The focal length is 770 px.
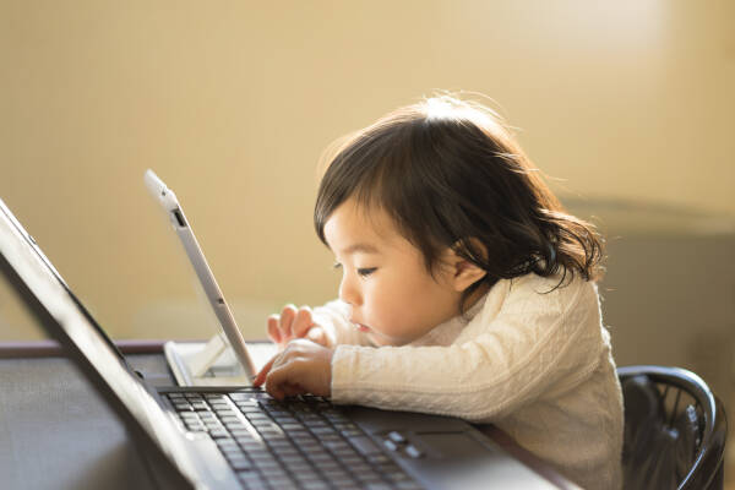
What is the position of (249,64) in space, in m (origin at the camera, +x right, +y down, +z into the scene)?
(-0.29, -0.44, 1.85)

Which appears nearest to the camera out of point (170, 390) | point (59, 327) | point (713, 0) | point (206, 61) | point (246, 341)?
point (59, 327)

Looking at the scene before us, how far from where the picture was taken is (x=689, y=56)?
7.31ft

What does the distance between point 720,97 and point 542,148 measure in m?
0.57

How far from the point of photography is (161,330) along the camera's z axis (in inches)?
74.5

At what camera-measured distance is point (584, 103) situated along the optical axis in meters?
2.17

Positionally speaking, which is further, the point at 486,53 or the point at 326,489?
the point at 486,53

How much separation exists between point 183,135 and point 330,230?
3.58 feet

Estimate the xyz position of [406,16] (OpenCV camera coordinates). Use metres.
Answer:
(0.10, -0.58, 1.96)

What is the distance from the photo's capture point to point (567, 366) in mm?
726

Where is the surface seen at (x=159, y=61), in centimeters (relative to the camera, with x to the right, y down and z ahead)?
(-48, -43, 179)

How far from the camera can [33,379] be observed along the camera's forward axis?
2.25ft

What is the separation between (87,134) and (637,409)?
135cm

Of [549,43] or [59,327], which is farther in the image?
[549,43]

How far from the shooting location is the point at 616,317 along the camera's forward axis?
220 centimetres

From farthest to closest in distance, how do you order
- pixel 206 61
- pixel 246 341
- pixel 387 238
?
pixel 206 61 → pixel 246 341 → pixel 387 238

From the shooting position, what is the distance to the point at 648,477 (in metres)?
0.87

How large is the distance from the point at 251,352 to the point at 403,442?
1.59 feet

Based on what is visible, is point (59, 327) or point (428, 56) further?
point (428, 56)

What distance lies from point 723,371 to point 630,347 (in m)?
0.28

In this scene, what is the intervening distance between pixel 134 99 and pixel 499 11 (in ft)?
3.22

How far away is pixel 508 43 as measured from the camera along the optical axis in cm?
208

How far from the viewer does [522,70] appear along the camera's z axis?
6.90ft
